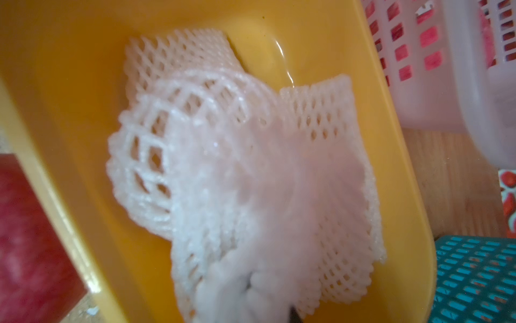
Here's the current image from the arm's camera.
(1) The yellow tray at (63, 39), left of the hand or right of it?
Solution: Left
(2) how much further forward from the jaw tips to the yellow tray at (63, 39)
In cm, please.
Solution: Approx. 2.0 cm
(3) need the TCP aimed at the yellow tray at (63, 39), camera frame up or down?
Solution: Up
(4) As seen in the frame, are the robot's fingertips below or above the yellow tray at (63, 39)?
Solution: Below
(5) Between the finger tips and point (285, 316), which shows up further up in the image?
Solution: The finger tips
